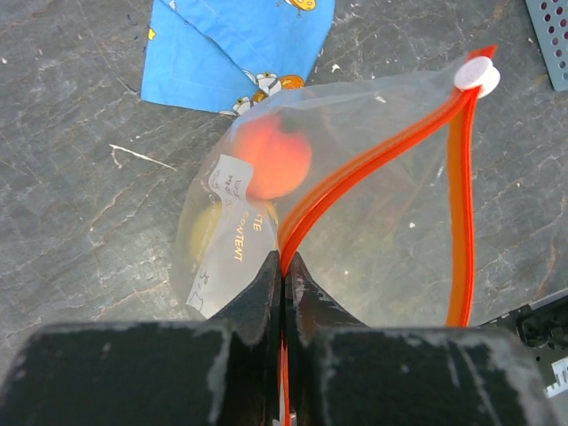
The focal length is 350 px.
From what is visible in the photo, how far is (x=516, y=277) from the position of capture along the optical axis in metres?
0.44

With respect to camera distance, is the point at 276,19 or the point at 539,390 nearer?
the point at 539,390

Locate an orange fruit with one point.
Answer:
[273,156]

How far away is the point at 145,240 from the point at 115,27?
21.7 cm

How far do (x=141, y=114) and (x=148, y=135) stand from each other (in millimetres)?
22

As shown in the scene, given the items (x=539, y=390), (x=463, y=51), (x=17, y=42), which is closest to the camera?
(x=539, y=390)

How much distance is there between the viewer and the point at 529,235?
443 millimetres

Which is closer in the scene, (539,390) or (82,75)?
(539,390)

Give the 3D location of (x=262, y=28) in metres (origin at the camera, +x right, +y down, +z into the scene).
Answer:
(-0.029, -0.195, 0.366)

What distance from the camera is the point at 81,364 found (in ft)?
0.10

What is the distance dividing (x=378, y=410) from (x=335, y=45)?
41.7 centimetres

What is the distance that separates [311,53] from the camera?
36.7cm

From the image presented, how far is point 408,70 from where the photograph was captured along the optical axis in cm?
40.7

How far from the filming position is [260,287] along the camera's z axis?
101 mm

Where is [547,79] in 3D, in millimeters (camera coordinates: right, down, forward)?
(334, -173, 445)

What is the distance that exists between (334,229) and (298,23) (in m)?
0.23

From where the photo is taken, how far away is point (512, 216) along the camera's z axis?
0.44 m

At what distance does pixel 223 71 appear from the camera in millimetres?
363
